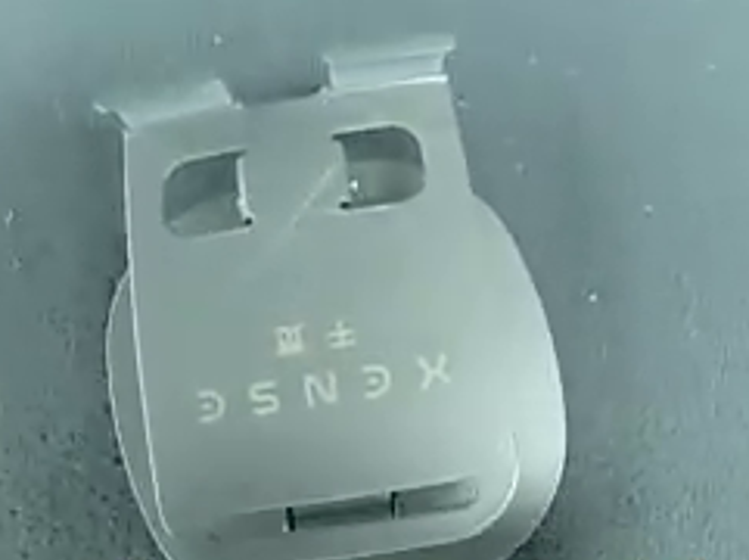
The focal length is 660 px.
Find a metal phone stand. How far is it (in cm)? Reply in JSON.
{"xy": [330, 381], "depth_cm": 10.2}
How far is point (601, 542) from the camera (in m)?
0.122
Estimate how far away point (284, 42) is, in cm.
12.9
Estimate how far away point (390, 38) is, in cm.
12.9
